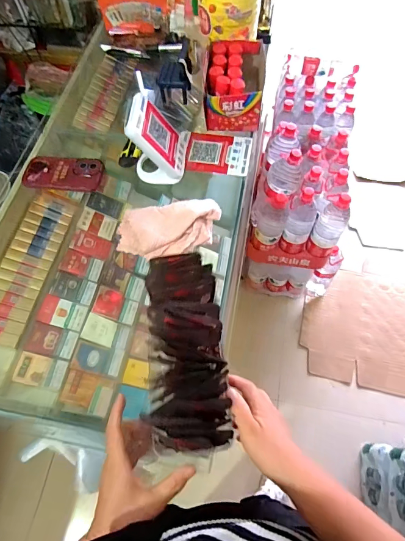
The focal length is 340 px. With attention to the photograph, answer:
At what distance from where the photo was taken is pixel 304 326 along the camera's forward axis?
1547 millimetres

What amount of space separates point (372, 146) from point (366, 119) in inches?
9.58

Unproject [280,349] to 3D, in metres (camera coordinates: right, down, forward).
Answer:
(0.343, 0.346, 1.510)

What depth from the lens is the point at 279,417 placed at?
0.43 metres

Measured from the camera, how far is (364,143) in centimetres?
234.9

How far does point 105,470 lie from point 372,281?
157.4cm

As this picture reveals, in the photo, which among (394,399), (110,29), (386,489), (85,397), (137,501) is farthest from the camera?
(394,399)

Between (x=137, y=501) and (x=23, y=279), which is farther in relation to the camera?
(x=23, y=279)

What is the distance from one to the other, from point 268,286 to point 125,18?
3.485 ft

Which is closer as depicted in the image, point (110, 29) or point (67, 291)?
point (67, 291)

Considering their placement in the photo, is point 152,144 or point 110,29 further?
point 110,29

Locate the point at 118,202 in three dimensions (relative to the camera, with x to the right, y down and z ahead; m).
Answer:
(-0.215, -0.174, 0.882)

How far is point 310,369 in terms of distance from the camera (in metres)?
1.46

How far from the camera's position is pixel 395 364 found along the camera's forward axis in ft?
4.77

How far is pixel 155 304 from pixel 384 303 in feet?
4.77

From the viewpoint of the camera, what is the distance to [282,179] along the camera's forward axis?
104.7cm

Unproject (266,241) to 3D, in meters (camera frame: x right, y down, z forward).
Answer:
(0.217, -0.098, 1.163)

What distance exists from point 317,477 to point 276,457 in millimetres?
45

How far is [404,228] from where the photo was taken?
179.9cm

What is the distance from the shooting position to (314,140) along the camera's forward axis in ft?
3.73

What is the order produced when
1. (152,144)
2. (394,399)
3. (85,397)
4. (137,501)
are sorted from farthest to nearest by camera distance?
(394,399)
(85,397)
(152,144)
(137,501)

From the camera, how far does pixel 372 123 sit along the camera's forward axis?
244.9cm

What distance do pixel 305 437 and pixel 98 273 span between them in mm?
1076
